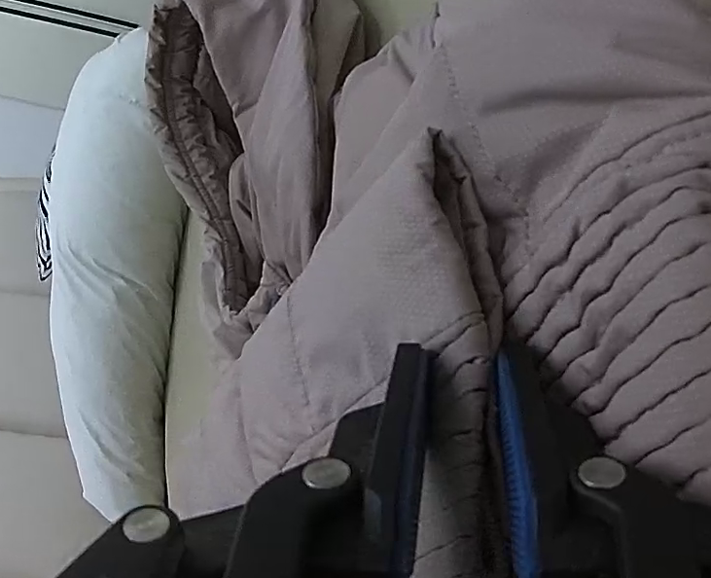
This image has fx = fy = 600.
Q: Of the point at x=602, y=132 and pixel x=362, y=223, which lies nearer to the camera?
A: The point at x=602, y=132, I think.
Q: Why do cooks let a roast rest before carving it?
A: Resting lets the juices settle back through the meat, so less runs out when it is cut.
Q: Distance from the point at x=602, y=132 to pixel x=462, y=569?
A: They're about 8.8 centimetres apart.
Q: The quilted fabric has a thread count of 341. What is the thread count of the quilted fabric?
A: The quilted fabric has a thread count of 341.
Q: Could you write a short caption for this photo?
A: A black gripper reaches toward a rumpled mauve quilted cover beside a white pillow.
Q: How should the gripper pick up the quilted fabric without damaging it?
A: It should pinch a thick fold gently and lift slowly so the stitching doesn't snag or tear.
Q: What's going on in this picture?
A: A black gripper with blue inner pads is positioned around a fold of dusty pink quilted fabric, with a plump white pillow lying nearby.
